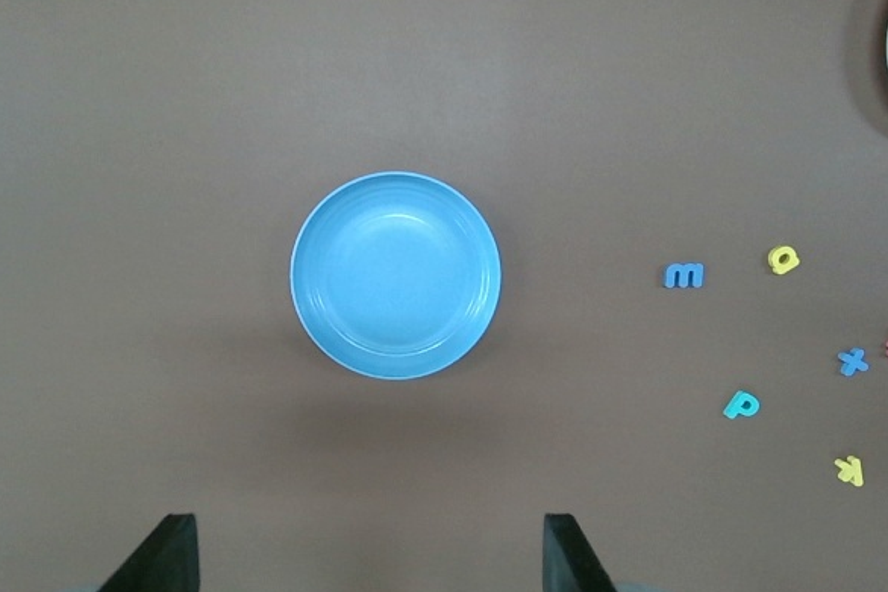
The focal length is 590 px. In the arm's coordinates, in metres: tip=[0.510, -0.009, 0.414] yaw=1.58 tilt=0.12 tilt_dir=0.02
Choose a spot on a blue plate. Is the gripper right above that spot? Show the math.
Blue plate: pixel (394, 276)
Spot straight below the gripper: (397, 279)
Offset right in the image ≈ -0.003 m
Offset up in the image ≈ 0.003 m
Image right, in the arm's axes = (cos(yaw), sin(yaw)) = (cos(1.58), sin(1.58)) = (-0.009, 1.000)
Image up, in the arm's axes = (-sin(yaw), cos(yaw)) = (-1.000, -0.009)
Move = offset right × image right + offset up × image up = -0.003 × (-0.009, 1.000) + 0.003 × (-1.000, -0.009) = (-0.003, -0.003) m
New position = tip + move = (0.510, -0.009) + (-0.003, -0.003) = (0.507, -0.012) m
Length of the move = √((-0.003)² + (-0.003)²) = 0.004 m
Lined up (within 0.02 m)? 0.004 < 0.02, so yes
